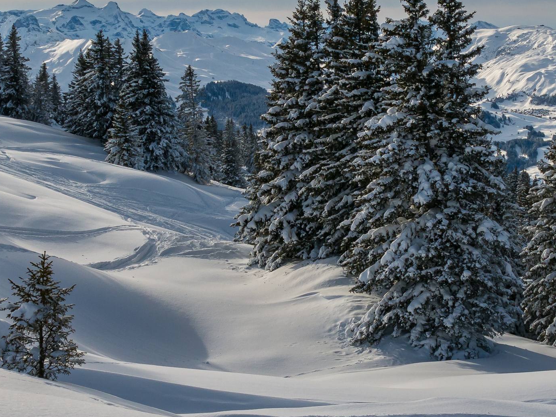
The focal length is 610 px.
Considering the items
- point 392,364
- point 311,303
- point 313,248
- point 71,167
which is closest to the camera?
point 392,364

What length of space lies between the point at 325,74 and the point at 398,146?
839cm

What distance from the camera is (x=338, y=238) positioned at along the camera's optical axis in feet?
81.4

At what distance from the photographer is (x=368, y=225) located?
65.6 feet

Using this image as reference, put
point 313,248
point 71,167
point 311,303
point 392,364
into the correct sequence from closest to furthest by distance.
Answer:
point 392,364 < point 311,303 < point 313,248 < point 71,167

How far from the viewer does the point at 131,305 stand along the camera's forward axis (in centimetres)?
2199

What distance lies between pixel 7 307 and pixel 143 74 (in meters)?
45.0

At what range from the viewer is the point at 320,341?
1988cm

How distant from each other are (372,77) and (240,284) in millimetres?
10081

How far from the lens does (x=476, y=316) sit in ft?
59.8

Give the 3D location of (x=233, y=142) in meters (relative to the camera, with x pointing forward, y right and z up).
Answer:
(78.27, -5.65, 8.50)

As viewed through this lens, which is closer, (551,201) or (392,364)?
(392,364)

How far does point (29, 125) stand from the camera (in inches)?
2375

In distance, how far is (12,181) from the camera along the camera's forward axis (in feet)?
120

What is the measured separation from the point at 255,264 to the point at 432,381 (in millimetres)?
15274

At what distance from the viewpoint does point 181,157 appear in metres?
55.8

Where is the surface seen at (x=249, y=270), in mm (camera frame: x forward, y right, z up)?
(27928, -1250, -2770)

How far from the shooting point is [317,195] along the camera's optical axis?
2518cm

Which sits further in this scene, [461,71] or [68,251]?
[68,251]

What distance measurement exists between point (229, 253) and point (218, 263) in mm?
1359

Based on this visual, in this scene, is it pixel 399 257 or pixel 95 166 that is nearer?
pixel 399 257

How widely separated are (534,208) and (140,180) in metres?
26.7

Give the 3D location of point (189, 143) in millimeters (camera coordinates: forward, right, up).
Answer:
(61664, -8799, 6512)
